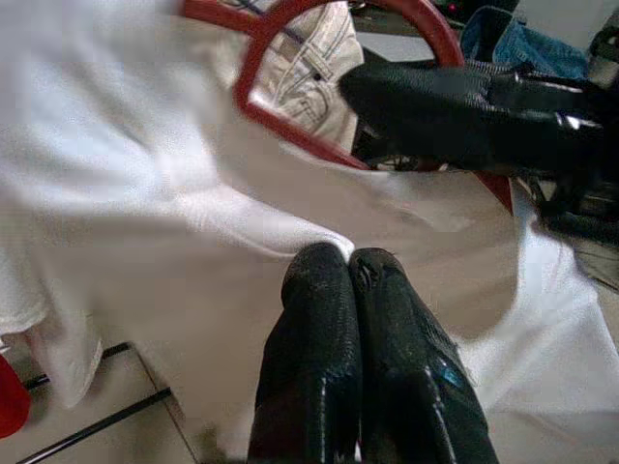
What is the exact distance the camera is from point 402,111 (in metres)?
0.110

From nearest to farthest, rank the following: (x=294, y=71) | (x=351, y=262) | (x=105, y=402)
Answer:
(x=351, y=262)
(x=294, y=71)
(x=105, y=402)

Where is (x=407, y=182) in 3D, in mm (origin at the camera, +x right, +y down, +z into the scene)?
(30, -16, 125)

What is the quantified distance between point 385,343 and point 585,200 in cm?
8.6

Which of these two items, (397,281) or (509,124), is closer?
(397,281)

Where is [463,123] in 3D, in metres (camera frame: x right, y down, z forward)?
(0.041, -0.030, 0.107)

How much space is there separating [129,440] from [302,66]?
0.807 metres

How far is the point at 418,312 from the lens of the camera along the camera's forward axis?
0.068 metres

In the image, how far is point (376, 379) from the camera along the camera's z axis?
61 millimetres

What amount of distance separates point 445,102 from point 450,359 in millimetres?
72

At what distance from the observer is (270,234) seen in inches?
4.28

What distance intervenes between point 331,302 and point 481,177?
0.076 metres

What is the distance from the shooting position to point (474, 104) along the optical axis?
4.13 inches

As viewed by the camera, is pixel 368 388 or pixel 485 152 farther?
pixel 485 152

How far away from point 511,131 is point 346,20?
14.77 inches

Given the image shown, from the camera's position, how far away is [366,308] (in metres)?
0.071

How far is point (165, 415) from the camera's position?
0.852m

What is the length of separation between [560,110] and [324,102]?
41.2 cm

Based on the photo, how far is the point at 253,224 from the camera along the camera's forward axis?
4.37 inches

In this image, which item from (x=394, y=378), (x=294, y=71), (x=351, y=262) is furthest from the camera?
(x=294, y=71)

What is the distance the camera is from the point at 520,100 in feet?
0.343

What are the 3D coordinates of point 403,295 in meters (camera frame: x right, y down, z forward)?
(0.017, 0.011, 0.071)

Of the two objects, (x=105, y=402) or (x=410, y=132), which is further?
(x=105, y=402)
